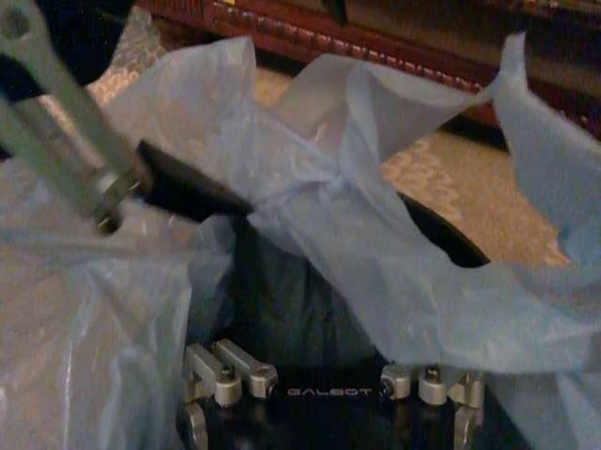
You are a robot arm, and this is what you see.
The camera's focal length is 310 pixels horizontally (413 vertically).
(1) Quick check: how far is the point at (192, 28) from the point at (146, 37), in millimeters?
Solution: Approx. 174 millimeters
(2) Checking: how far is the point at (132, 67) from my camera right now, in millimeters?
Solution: Approx. 774 millimeters
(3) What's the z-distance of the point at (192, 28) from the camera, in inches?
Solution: Approx. 31 inches
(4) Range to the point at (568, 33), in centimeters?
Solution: Approx. 55 centimeters
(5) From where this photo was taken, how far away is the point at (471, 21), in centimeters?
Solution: Approx. 58 centimeters
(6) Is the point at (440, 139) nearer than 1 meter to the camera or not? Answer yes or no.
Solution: Yes
